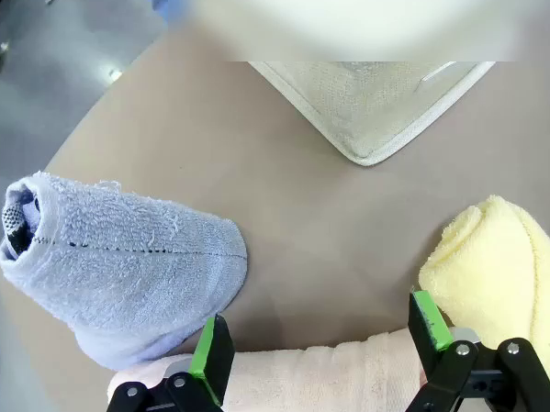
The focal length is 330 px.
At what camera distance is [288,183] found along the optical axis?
25.6cm

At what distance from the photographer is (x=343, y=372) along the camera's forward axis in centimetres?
17.1

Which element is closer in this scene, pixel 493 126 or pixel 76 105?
pixel 493 126

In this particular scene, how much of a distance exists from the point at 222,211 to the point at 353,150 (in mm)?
113

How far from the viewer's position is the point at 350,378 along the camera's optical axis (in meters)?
0.167

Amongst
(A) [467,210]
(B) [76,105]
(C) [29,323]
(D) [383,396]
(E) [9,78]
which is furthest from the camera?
(E) [9,78]

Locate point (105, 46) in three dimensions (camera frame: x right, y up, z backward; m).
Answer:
(-0.965, 0.909, -1.567)

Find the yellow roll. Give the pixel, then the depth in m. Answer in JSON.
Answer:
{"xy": [501, 272], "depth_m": 0.149}

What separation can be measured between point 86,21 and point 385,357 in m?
2.369

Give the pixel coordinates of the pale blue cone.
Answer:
[124,272]

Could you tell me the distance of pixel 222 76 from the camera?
0.933ft

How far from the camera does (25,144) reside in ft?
5.398

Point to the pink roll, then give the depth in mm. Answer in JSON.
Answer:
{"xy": [308, 385], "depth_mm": 170}

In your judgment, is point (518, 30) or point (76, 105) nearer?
point (518, 30)

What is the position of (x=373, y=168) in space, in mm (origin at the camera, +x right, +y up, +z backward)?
(74, 28, -242)

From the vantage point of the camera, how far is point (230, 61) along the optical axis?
0.935 feet

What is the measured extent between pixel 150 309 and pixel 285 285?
0.363ft

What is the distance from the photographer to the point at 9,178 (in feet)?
5.413

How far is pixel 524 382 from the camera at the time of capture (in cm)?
6.2

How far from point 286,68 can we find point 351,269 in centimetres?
15.0
